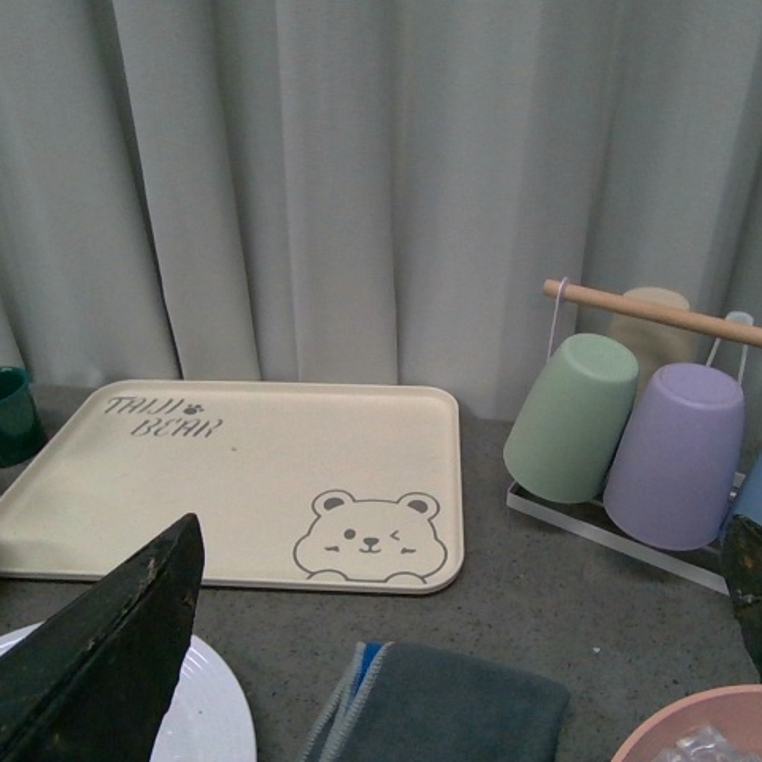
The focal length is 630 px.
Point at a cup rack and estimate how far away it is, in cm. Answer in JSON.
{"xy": [584, 519], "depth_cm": 48.7}
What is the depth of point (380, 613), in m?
0.43
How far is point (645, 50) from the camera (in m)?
0.49
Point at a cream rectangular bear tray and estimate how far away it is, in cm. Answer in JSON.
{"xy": [318, 484], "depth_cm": 54.3}
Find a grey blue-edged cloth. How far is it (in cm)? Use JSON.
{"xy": [408, 702], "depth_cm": 35.9}
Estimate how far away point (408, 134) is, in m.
0.53
